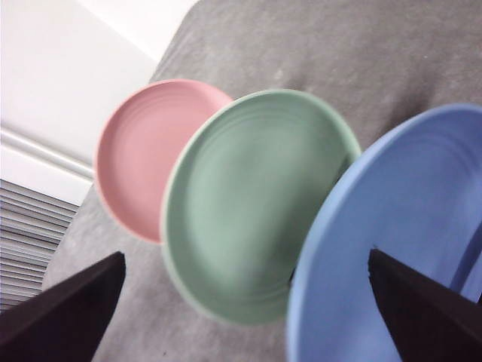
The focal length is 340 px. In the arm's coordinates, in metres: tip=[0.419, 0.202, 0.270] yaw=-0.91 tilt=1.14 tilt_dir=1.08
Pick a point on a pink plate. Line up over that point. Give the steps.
Pink plate: at (144, 136)
Spot straight below the gripper: (302, 285)
Error right in the image: about -0.217 m
Error up in the image: about 0.228 m
Image right, in the arm's axes = (cos(yaw), sin(yaw)) = (cos(-0.91), sin(-0.91)) = (0.614, -0.790)
Image up, in the arm's axes = (-sin(yaw), cos(yaw)) = (0.790, 0.614)
Move = error right * image right + error up * image up = -0.217 * (0.614, -0.790) + 0.228 * (0.790, 0.614) = (0.047, 0.311) m
Target = tip + move = (0.419, 0.202) + (0.047, 0.311) = (0.466, 0.513) m
Length of the move = sqrt(0.047^2 + 0.311^2) = 0.315 m
Lined up before moving (within 0.02 m)? 0.315 >= 0.02, so no
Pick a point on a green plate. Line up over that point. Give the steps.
Green plate: at (253, 177)
Spot straight below the gripper: (302, 285)
Error right in the image: about -0.076 m
Error up in the image: about 0.122 m
Image right, in the arm's axes = (cos(yaw), sin(yaw)) = (cos(-0.91), sin(-0.91)) = (0.614, -0.790)
Image up, in the arm's axes = (-sin(yaw), cos(yaw)) = (0.790, 0.614)
Move = error right * image right + error up * image up = -0.076 * (0.614, -0.790) + 0.122 * (0.790, 0.614) = (0.050, 0.135) m
Target = tip + move = (0.419, 0.202) + (0.050, 0.135) = (0.469, 0.337) m
Length of the move = sqrt(0.050^2 + 0.135^2) = 0.144 m
Lined up before moving (within 0.02 m)? 0.144 >= 0.02, so no
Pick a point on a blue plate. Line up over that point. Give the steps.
Blue plate: at (407, 201)
Spot straight below the gripper: (302, 285)
Error right in the image: about 0.037 m
Error up in the image: about 0.055 m
Image right, in the arm's axes = (cos(yaw), sin(yaw)) = (cos(-0.91), sin(-0.91)) = (0.614, -0.790)
Image up, in the arm's axes = (-sin(yaw), cos(yaw)) = (0.790, 0.614)
Move = error right * image right + error up * image up = 0.037 * (0.614, -0.790) + 0.055 * (0.790, 0.614) = (0.066, 0.005) m
Target = tip + move = (0.419, 0.202) + (0.066, 0.005) = (0.485, 0.207) m
Length of the move = sqrt(0.066^2 + 0.005^2) = 0.066 m
Lined up before moving (within 0.02 m)? 0.066 >= 0.02, so no
